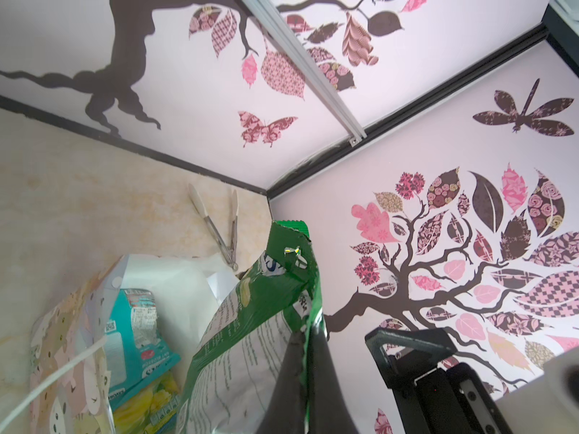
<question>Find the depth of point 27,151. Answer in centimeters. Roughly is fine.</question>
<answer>43 centimeters</answer>
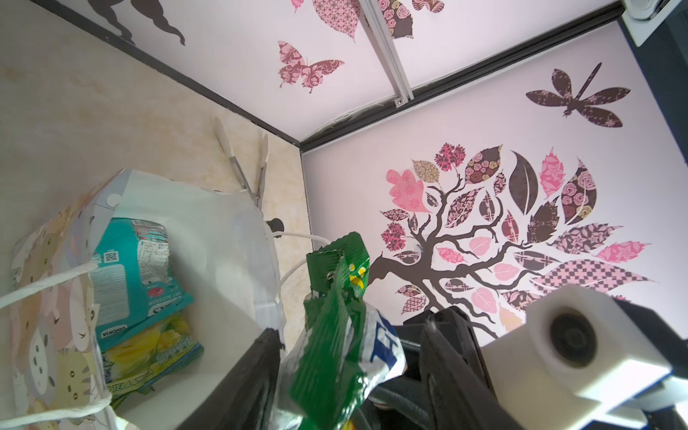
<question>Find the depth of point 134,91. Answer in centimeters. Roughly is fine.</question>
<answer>43 centimeters</answer>
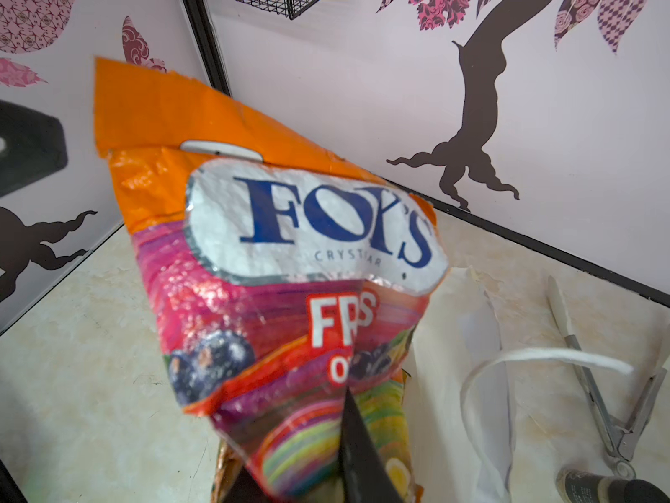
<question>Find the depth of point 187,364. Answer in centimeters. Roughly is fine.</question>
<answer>6 centimeters</answer>
